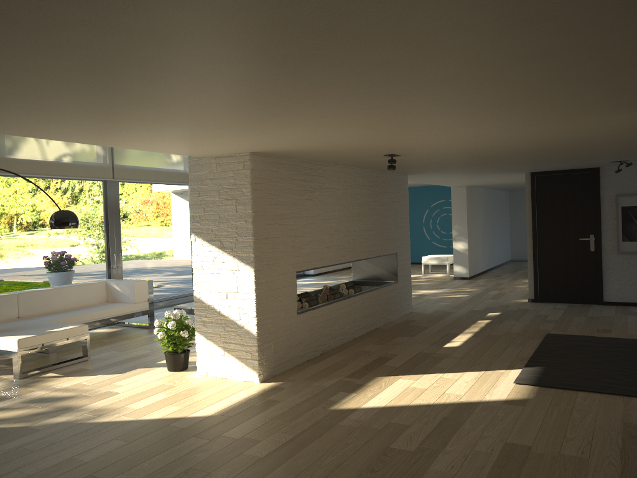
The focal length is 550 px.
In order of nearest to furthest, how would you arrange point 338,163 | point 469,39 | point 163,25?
point 163,25, point 469,39, point 338,163

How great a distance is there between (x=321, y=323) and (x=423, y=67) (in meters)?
3.77

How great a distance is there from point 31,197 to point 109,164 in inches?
52.2

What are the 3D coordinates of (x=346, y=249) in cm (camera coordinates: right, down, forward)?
(31, 19, 613)

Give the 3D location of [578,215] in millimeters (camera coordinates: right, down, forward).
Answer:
(3760, -234, 7966)

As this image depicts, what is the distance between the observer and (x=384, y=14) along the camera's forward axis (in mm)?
1612

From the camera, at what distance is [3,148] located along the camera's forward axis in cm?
688

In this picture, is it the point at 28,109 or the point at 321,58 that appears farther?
the point at 28,109

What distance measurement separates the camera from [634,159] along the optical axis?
22.1ft

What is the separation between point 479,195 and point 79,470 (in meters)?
10.8

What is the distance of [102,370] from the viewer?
530 centimetres

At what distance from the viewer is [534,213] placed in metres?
8.22

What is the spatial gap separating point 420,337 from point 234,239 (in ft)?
8.66

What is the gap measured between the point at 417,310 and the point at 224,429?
476 cm

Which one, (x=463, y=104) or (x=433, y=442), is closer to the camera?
(x=463, y=104)

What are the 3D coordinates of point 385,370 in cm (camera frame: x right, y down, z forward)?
(60, 123, 493)

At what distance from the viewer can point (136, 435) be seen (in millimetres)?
3595

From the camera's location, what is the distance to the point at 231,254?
4.76 meters

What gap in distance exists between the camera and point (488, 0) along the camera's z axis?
1538mm

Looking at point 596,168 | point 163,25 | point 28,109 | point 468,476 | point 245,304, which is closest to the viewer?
point 163,25

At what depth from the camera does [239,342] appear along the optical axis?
475 centimetres

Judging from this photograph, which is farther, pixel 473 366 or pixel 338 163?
pixel 338 163

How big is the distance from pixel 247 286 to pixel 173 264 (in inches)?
202
